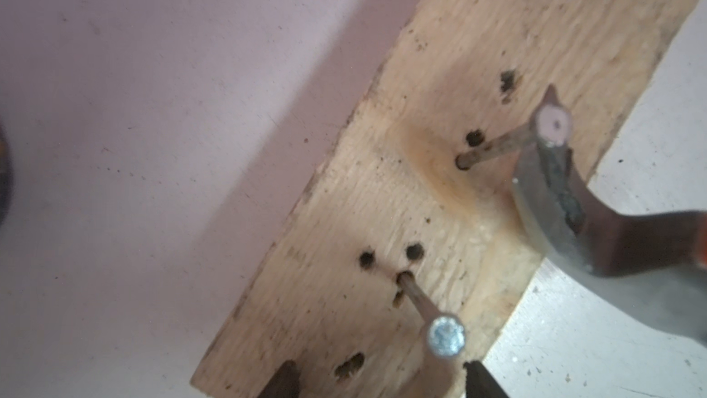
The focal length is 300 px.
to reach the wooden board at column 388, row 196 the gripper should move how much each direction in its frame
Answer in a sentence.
Relative to the jaws and in their own frame, the wooden board is 0.3 centimetres right, 4.7 centimetres up and 2.6 centimetres forward.
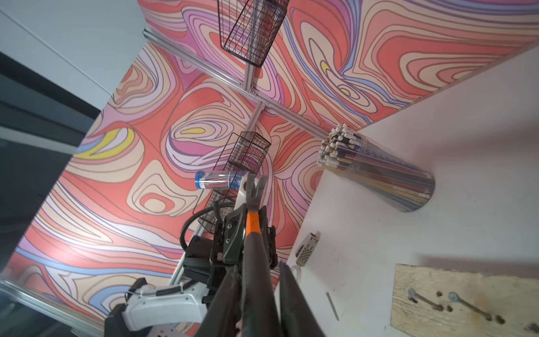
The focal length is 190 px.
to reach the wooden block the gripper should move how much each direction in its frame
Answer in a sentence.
Relative to the jaws and in their own frame, the wooden block is 20.3 centimetres right, 15.3 centimetres down and 5.7 centimetres forward.
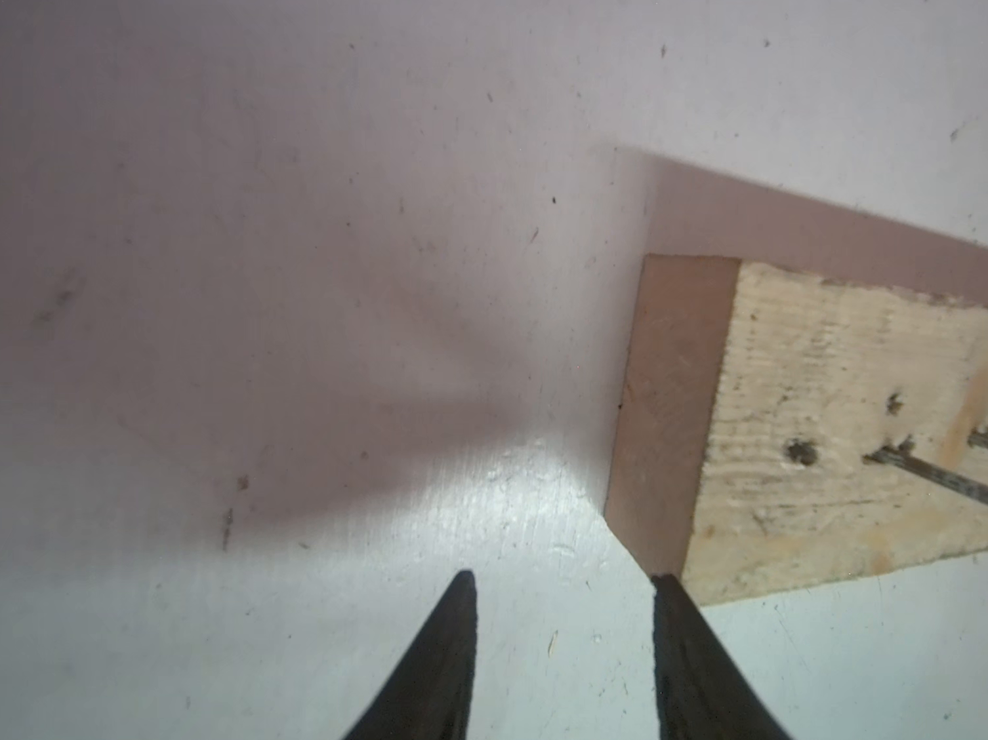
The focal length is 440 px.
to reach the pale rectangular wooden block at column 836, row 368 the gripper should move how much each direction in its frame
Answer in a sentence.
Relative to the jaws and in their own frame, the pale rectangular wooden block is 6.8 centimetres right, 3.5 centimetres up and 3.3 centimetres forward.
